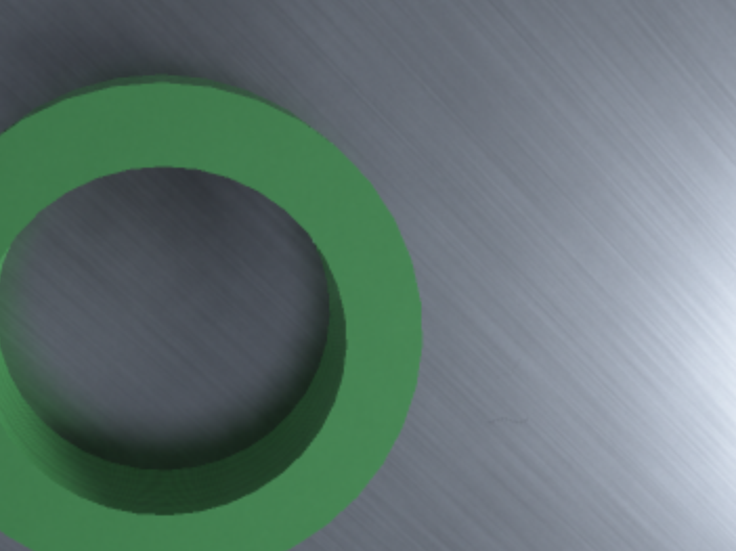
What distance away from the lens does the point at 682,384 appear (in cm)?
27.6

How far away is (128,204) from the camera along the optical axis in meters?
0.241

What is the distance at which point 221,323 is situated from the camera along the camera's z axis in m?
0.251

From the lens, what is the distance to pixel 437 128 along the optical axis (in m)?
0.250

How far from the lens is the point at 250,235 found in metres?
0.248

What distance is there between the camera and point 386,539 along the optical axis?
0.272 metres
